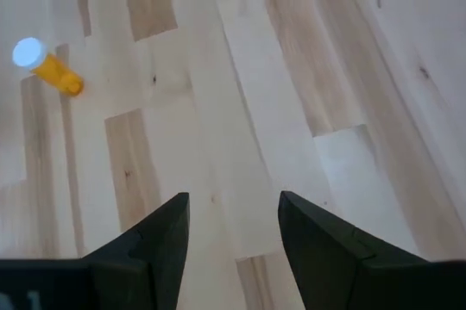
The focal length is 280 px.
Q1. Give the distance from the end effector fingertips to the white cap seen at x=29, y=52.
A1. Looks like 0.219 meters.

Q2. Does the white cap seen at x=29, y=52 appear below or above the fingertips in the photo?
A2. The white cap seen at x=29, y=52 appears above the fingertips in the photo.

